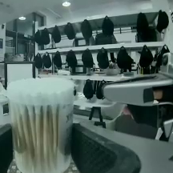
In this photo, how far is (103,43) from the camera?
5.954ft

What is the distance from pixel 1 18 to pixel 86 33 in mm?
3151

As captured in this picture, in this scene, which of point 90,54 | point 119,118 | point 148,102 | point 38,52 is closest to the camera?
point 148,102

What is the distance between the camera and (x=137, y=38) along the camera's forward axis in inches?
65.33

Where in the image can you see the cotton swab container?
[41, 124]

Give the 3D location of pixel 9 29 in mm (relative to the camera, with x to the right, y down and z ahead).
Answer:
(-3555, -2764, 4528)

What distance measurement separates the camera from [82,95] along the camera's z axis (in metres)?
2.07

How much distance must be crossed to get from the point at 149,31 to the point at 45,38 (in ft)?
4.99

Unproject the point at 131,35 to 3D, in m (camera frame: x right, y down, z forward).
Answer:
(2.513, -2.561, 6.336)

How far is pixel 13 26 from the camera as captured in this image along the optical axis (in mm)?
4722

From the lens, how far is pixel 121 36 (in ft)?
20.52

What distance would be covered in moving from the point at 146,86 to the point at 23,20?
23.262ft

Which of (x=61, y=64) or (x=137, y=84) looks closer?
(x=137, y=84)

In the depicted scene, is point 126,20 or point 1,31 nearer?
point 126,20

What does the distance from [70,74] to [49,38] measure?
0.69m

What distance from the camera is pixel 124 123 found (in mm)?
1227

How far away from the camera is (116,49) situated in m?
1.71

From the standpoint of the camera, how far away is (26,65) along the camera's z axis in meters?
1.39
